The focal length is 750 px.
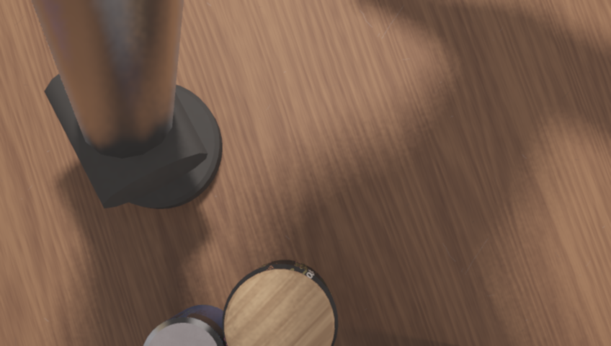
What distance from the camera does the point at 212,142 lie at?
0.682m

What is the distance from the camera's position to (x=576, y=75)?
0.723m

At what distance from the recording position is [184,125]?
556 millimetres

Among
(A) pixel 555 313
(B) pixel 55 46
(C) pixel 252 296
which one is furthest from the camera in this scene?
(A) pixel 555 313

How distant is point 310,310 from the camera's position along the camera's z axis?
0.556m

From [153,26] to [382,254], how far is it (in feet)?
1.440

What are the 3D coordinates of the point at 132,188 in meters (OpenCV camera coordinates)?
(-0.127, 0.011, 0.553)

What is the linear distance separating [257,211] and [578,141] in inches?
12.30

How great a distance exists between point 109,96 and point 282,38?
0.363 metres

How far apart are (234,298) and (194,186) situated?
0.153m

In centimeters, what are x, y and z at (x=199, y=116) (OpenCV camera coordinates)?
(-9.6, -5.1, 68.4)

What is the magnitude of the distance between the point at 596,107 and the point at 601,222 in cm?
10.9

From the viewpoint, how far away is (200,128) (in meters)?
0.683

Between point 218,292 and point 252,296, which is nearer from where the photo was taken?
point 252,296

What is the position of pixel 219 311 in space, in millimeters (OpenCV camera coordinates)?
(-78, 125, 683)

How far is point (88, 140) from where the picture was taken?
0.525 metres

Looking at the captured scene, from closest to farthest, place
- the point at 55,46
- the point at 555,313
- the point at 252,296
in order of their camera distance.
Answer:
the point at 55,46
the point at 252,296
the point at 555,313

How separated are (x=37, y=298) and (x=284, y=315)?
27.9 centimetres

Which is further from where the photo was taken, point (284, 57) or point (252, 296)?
point (284, 57)

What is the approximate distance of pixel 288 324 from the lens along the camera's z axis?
21.85 inches

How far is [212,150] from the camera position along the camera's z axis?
2.235 feet

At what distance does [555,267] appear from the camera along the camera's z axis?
70.7 cm
